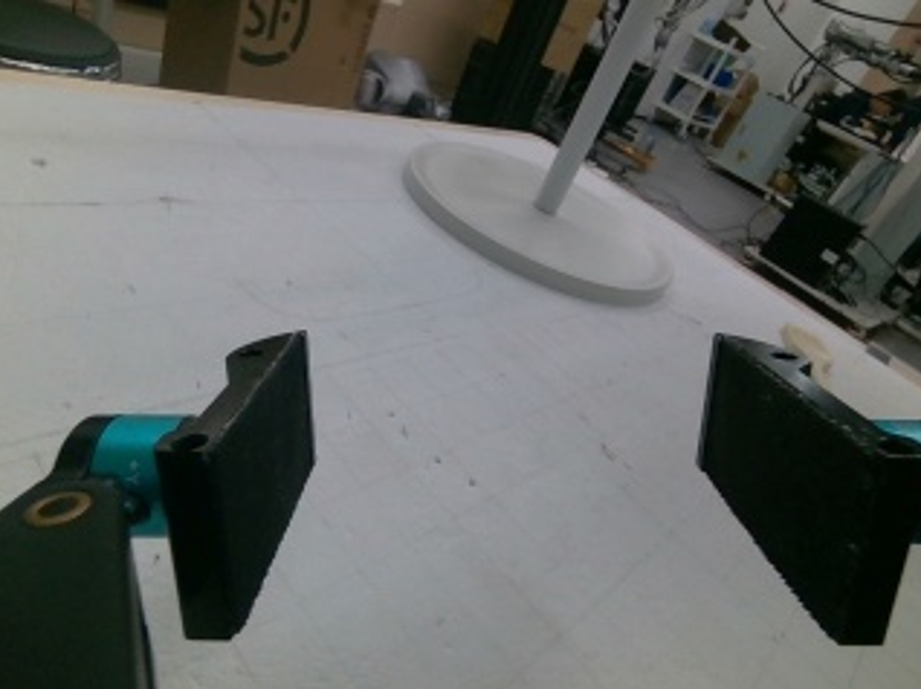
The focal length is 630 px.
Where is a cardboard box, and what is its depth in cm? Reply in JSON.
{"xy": [262, 50], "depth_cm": 165.7}
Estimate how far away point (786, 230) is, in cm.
285.2
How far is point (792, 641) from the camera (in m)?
0.217
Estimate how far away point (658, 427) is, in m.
0.298
